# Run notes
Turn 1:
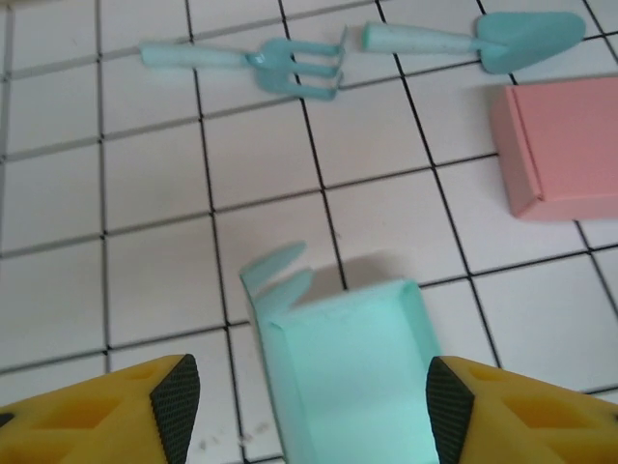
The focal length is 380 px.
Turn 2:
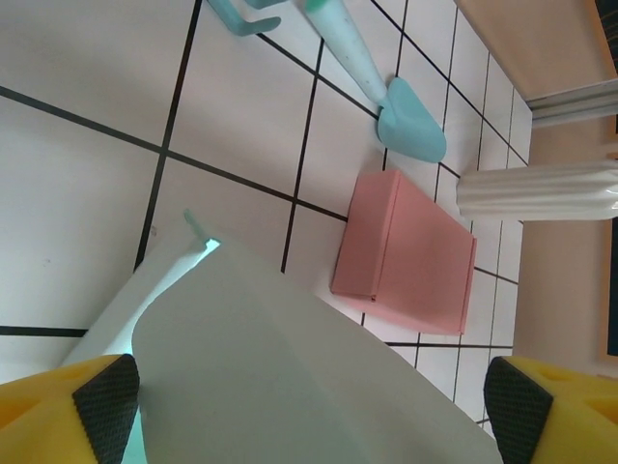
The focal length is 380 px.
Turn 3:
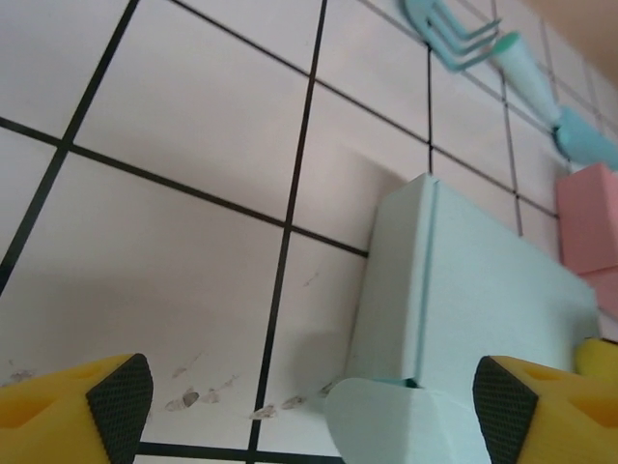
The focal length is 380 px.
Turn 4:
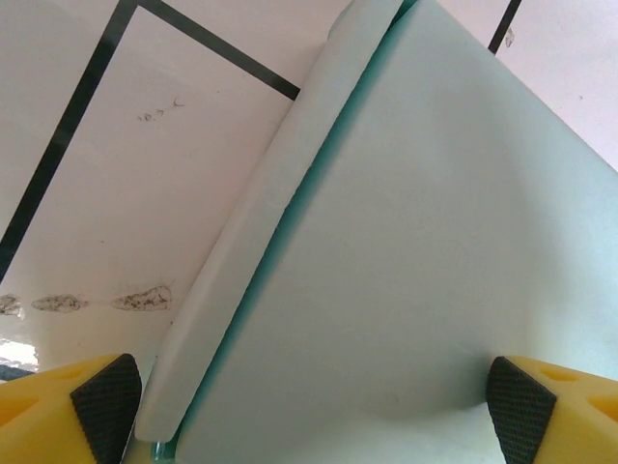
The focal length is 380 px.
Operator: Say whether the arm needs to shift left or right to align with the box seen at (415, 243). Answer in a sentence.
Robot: I'm going with right.
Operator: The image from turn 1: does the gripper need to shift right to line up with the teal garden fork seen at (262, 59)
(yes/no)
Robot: no
